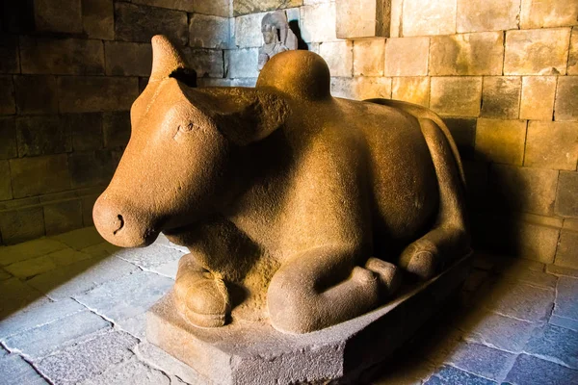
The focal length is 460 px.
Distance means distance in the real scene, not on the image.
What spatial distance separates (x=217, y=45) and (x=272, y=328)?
4.30 meters

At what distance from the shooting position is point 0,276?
10.2 feet

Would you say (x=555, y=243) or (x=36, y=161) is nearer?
(x=555, y=243)

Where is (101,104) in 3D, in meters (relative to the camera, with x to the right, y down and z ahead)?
(-1.73, -0.81, 4.28)

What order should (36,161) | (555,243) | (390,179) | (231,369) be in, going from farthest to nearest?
(36,161) > (555,243) > (390,179) > (231,369)

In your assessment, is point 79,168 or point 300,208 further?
point 79,168

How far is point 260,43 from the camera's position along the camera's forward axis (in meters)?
5.12

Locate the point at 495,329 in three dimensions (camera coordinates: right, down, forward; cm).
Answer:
(105, 69, 235)

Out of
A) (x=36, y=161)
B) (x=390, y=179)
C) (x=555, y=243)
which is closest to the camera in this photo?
(x=390, y=179)

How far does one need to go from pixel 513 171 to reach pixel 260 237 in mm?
2369

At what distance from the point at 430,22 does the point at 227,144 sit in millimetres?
2724

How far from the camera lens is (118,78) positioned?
438 centimetres

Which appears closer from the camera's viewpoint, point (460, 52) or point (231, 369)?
point (231, 369)

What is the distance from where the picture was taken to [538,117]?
3.21 m

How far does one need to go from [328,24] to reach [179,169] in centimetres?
341

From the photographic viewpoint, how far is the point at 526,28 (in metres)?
3.18

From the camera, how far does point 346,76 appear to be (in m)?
4.28

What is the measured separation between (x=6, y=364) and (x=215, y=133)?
1.52m

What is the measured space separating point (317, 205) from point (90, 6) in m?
3.44

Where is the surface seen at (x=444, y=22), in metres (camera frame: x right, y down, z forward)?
(1.19, -1.30, 3.56)

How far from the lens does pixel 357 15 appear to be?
3.82m

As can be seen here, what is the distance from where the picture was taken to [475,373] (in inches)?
78.1

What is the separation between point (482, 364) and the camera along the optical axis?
2.05 meters
